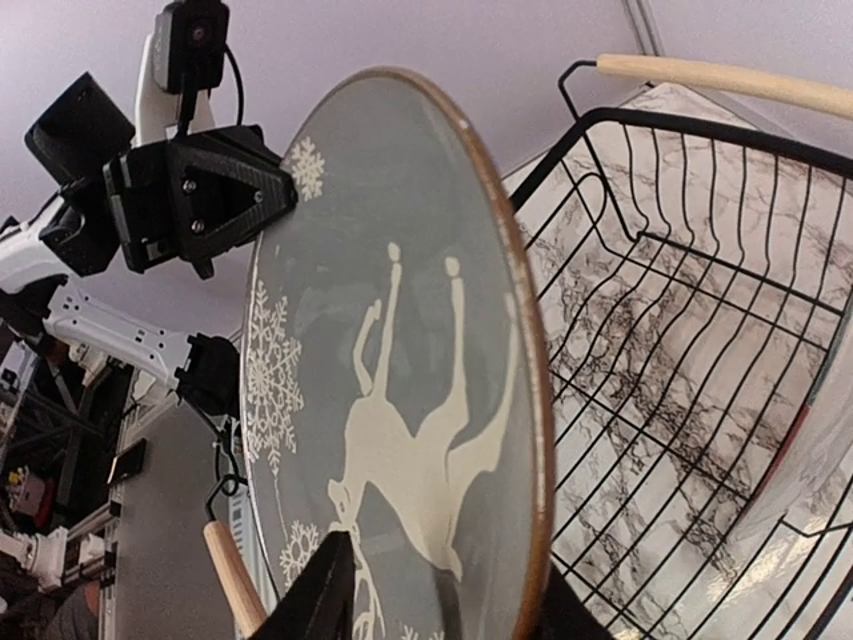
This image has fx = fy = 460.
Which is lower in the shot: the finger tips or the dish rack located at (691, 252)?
the finger tips
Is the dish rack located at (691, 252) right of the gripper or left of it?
right
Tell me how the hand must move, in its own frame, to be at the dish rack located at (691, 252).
right: 26.7 cm, down: 3.1 cm, forward: 31.7 cm
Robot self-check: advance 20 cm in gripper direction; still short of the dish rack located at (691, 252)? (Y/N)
Y
